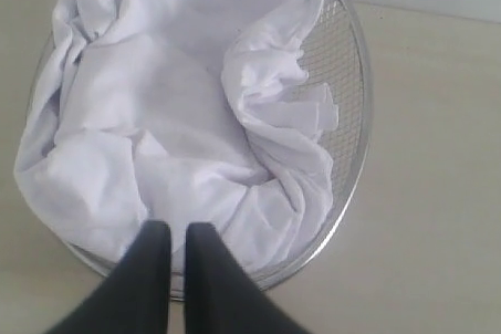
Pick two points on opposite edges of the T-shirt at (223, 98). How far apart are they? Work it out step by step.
Actual size ~ 21.5 cm
Opposite edges: (44, 56), (367, 133)
Size in pixels = sqrt((367 - 44)**2 + (133 - 56)**2) = 332 px
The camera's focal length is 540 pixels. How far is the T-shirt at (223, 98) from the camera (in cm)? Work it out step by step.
Depth = focal length * actual size / size in pixels = 540 * 21.5 / 332 = 35.0 cm
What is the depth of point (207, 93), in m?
0.368
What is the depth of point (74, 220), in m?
0.259
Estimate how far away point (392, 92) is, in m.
0.466
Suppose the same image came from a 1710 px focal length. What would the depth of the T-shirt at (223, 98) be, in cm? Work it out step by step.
Depth = focal length * actual size / size in pixels = 1710 * 21.5 / 332 = 110.7 cm
